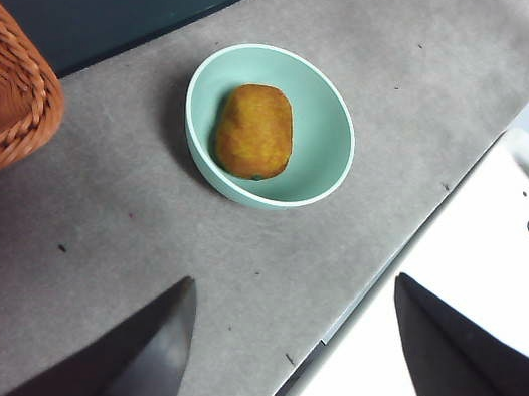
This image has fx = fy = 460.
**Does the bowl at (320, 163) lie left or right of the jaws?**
Right

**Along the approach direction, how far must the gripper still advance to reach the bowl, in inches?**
8.6 inches

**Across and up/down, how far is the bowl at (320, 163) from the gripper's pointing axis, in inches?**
Right: 0.6 inches, then down: 1.5 inches

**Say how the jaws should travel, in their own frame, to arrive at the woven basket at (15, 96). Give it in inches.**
Left: 5.9 inches, then up: 1.0 inches, then forward: 5.4 inches

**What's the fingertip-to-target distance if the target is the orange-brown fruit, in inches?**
7.7 inches

